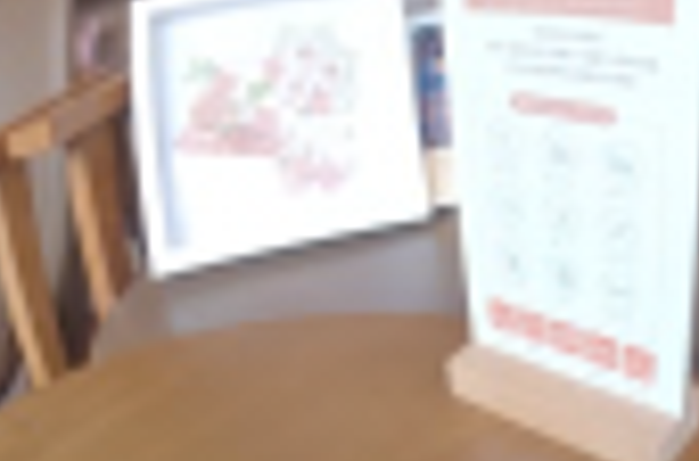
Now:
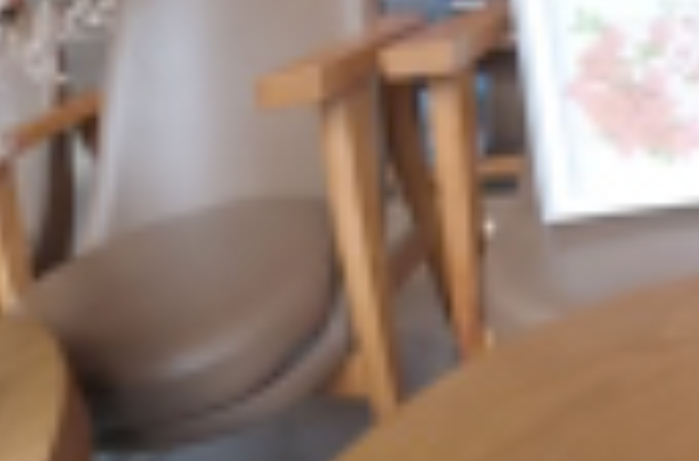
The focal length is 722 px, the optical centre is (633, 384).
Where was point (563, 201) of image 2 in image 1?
[167, 254]
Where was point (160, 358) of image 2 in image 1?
out of view
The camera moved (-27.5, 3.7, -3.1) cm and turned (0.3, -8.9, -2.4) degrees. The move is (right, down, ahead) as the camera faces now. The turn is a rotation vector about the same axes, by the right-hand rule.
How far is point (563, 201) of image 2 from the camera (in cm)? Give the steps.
Same point in image 1: (167, 254)
Lens distortion: too large to triangulate
Depth ~ 66.4 cm
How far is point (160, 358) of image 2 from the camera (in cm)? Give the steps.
Same point in image 1: out of view, so can't triangulate
Depth ~ 54.0 cm
